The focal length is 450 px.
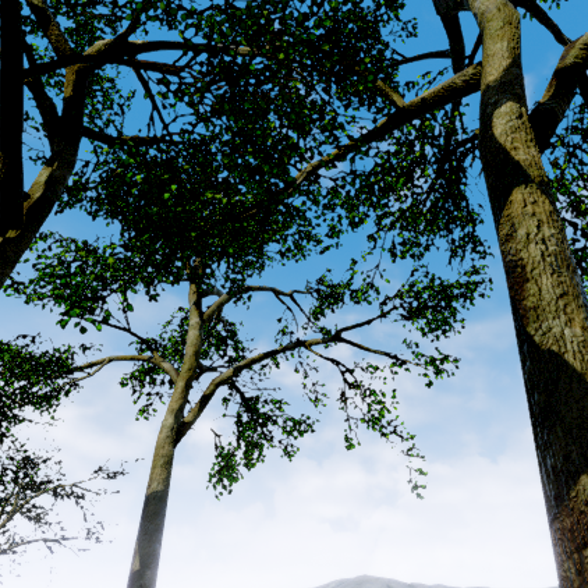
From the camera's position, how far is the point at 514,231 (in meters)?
4.71

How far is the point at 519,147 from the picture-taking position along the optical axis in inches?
206

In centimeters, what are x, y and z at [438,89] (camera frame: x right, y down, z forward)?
(296, -418, 857)

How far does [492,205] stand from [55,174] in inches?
358

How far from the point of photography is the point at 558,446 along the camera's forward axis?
3.58m

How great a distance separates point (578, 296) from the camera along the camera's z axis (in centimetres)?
417

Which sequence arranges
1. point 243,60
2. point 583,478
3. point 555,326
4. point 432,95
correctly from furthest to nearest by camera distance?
point 243,60 > point 432,95 > point 555,326 > point 583,478

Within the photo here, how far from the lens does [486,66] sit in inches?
252

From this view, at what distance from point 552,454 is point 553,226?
241 cm

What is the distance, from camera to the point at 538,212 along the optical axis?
4.66m

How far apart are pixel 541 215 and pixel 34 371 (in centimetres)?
2656

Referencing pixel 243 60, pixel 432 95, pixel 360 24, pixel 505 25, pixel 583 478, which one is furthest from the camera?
pixel 360 24

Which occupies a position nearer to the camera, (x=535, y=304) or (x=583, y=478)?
(x=583, y=478)

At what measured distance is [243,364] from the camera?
23899 mm

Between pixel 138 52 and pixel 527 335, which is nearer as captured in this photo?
pixel 527 335

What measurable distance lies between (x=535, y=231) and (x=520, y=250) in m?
0.26

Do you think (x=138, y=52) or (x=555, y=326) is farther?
(x=138, y=52)

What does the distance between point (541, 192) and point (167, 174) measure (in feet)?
39.1

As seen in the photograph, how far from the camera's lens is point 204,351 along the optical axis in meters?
34.0

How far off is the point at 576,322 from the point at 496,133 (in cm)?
289

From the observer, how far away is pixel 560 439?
3569 millimetres

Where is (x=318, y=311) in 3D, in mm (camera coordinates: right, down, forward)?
(2358, 1422, 39309)

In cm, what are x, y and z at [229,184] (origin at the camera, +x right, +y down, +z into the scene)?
(-178, -319, 1303)
